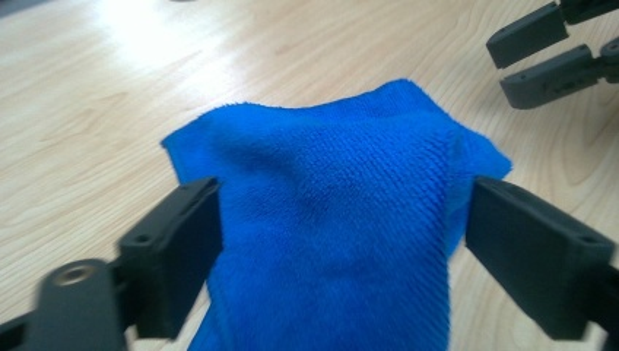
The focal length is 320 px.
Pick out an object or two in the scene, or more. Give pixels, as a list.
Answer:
- blue microfibre cloth (343, 220)

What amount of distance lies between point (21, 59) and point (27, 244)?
7.35 inches

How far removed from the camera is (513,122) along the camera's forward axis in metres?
0.216

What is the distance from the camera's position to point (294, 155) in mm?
155

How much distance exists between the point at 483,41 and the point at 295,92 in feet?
0.593

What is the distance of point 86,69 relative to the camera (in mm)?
249

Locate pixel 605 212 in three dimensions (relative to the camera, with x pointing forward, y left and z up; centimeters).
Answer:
(17.3, -16.4, -2.1)

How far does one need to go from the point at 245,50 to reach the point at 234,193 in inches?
5.96

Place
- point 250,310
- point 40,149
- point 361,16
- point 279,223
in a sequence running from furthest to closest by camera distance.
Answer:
point 361,16
point 40,149
point 279,223
point 250,310

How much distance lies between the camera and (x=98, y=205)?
174 millimetres

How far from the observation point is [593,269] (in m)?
0.060

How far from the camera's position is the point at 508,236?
78 mm

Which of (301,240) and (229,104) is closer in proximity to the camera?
(301,240)

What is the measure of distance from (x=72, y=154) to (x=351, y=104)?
0.181 m

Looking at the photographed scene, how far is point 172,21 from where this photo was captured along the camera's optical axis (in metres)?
0.295

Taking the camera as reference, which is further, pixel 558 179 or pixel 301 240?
pixel 558 179

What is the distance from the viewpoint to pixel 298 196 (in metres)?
0.150

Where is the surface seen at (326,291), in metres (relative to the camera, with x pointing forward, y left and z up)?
(0.132, -0.008, -0.049)
